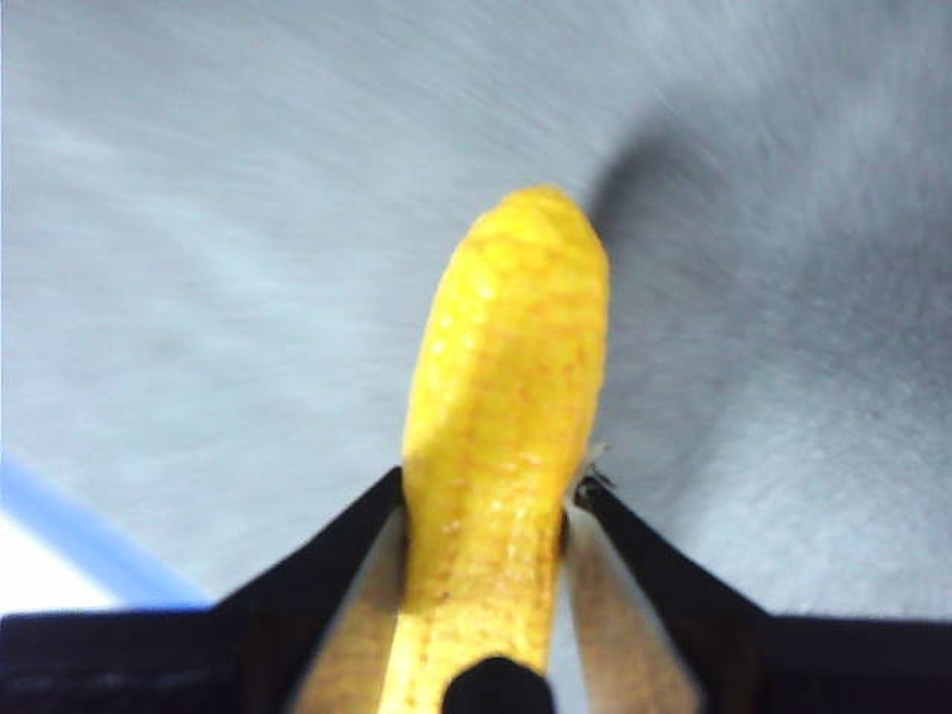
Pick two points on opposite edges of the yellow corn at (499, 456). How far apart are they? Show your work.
Physical span ~ 2.9 cm
Opposite edges: (405, 437), (574, 471)
Apparent span = sqrt((574 - 405)**2 + (471 - 437)**2) = 172 px
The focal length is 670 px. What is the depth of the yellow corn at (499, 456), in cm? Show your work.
Depth = focal length * physical span / apparent span = 670 * 2.9 / 172 = 11.3 cm
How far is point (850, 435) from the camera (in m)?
0.16
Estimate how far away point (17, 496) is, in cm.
24.1
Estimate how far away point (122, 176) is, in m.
0.19
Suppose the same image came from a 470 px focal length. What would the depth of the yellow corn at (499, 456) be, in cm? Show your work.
Depth = focal length * physical span / apparent span = 470 * 2.9 / 172 = 7.9 cm
